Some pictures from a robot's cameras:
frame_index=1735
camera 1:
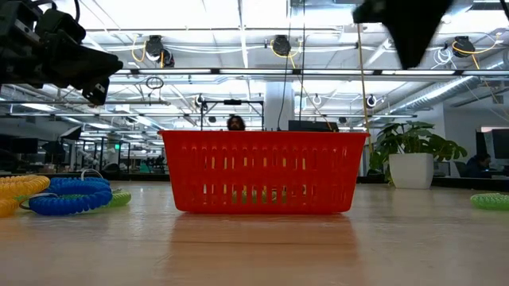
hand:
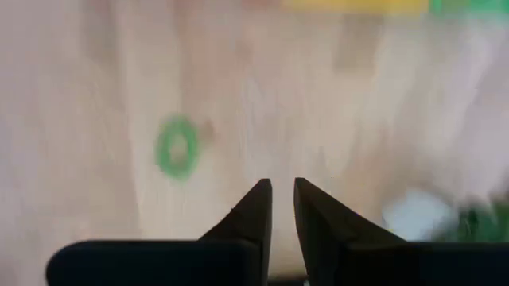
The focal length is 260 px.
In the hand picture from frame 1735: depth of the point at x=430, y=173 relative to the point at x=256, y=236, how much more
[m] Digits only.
0.279
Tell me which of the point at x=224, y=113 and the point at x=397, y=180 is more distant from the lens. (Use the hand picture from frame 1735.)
point at x=397, y=180
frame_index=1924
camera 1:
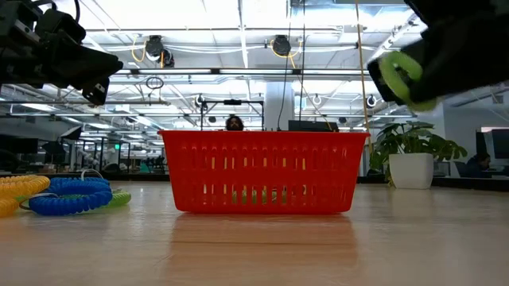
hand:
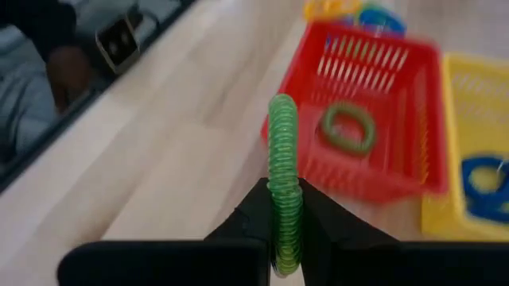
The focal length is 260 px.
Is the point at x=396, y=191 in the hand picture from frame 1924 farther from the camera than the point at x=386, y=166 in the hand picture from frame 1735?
no
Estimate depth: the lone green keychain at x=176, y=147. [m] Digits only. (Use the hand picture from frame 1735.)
0.246
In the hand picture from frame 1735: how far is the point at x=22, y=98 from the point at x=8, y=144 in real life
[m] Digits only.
0.045
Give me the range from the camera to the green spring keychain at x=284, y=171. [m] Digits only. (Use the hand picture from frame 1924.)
0.088
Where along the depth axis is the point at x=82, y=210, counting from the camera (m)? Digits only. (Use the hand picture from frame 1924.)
0.181
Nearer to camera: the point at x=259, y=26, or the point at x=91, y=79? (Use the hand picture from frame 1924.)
point at x=91, y=79
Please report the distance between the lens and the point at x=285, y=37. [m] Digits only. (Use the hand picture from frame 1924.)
0.306
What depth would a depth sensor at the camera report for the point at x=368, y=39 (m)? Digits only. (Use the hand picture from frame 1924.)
0.229
